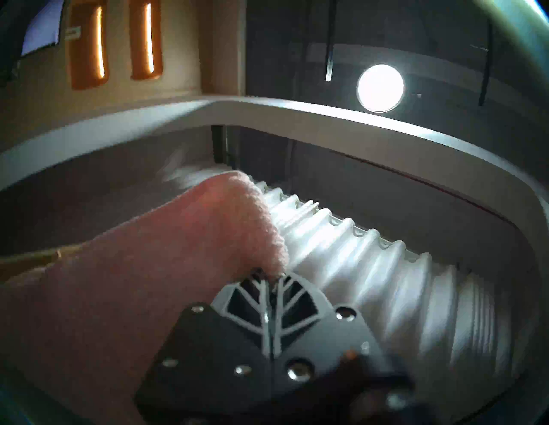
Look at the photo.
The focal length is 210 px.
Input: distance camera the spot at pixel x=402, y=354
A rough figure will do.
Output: about 0.96 metres
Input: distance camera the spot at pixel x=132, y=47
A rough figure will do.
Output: about 1.68 metres
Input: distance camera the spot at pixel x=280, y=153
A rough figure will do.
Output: about 2.99 metres
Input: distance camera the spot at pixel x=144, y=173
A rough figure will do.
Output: about 2.42 metres
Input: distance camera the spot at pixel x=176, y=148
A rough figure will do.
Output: about 2.66 metres
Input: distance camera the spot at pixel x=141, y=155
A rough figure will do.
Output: about 2.32 metres
